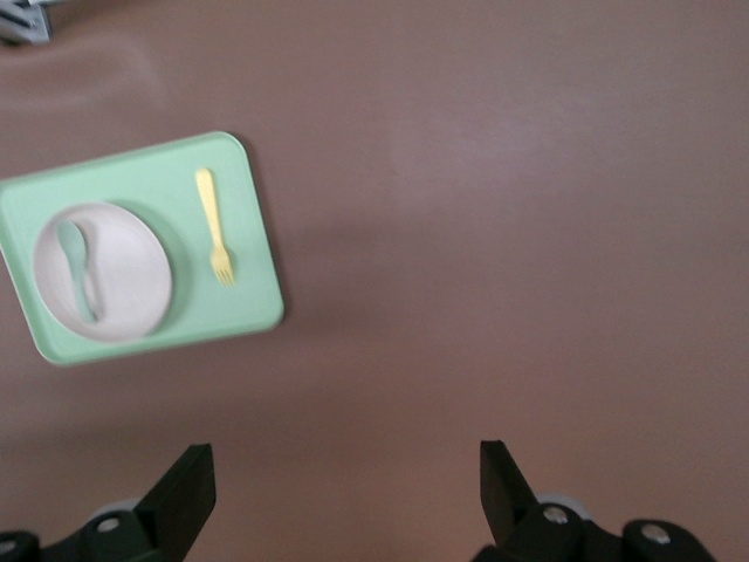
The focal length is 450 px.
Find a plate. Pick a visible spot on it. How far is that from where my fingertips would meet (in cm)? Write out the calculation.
Where the fingertips would meet: pixel (347, 447), depth ≈ 16.4 cm
Plate: pixel (123, 275), depth ≈ 63.2 cm
Ahead = object depth − fingertip depth = 63.2 − 16.4 = 46.8 cm
Right of the fingertips ≈ -34.6 cm
Down from the fingertips ≈ -7.0 cm
Total distance = √(ahead² + right² + down²) = √(46.8² + (-34.6)² + (-7.0)²) = 58.6 cm
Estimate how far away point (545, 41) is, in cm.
52.7
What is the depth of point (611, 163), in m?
0.550
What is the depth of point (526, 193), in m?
0.566
